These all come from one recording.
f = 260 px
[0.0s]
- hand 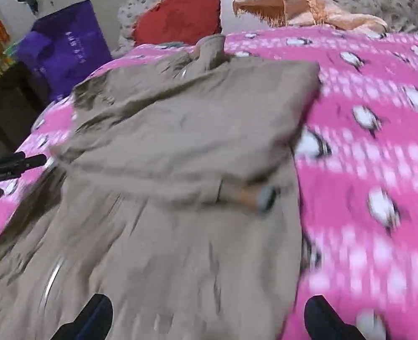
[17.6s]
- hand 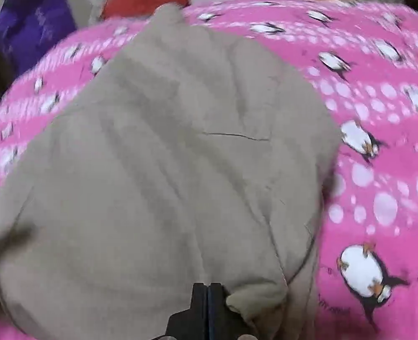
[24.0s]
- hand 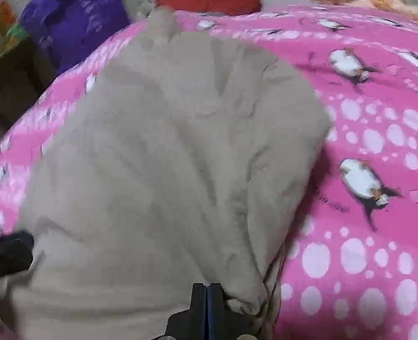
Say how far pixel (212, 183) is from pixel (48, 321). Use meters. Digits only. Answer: 0.133
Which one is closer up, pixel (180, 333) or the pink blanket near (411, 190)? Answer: pixel (180, 333)
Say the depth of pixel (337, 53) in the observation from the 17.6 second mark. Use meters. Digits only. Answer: 0.287
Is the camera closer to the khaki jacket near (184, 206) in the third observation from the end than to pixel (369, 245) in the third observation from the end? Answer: no
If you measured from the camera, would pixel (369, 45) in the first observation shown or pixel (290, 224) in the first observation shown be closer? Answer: pixel (290, 224) in the first observation shown
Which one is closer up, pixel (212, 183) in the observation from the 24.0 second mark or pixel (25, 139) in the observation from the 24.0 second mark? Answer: pixel (212, 183) in the observation from the 24.0 second mark
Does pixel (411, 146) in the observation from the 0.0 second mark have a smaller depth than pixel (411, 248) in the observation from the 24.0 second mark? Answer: no
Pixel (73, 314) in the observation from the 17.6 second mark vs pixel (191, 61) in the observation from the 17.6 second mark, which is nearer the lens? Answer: pixel (73, 314) in the observation from the 17.6 second mark
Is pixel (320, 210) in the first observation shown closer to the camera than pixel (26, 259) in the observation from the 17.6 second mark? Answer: no
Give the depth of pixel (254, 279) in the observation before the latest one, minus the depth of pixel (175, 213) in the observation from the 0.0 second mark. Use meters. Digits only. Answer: -0.152
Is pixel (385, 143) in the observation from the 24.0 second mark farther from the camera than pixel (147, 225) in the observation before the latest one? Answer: yes
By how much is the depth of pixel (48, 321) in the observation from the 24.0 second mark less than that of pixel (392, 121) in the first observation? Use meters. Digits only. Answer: 0.160
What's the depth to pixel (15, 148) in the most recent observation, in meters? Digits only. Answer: 0.364
